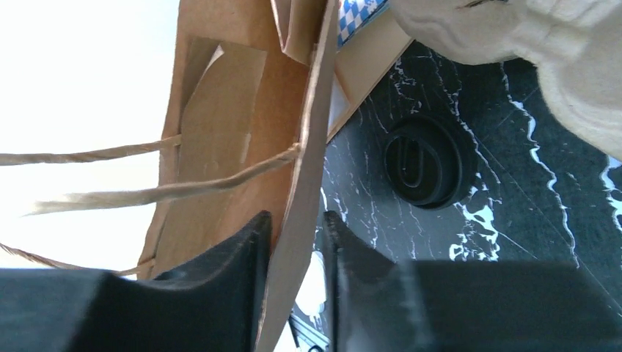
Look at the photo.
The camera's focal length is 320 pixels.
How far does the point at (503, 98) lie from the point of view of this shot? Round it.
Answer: 9 in
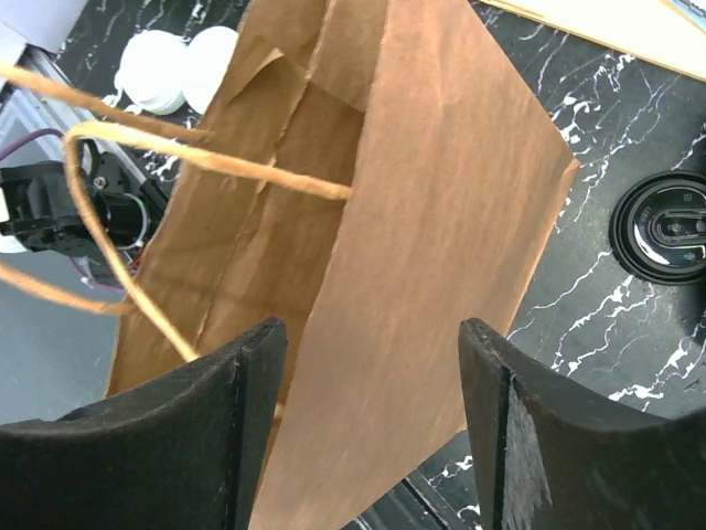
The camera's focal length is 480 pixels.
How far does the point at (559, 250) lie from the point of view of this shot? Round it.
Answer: 16 in
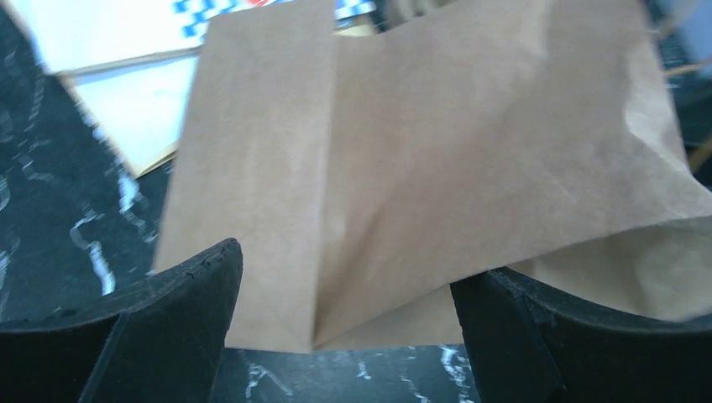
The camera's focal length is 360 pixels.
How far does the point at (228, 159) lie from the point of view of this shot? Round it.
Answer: 10 in
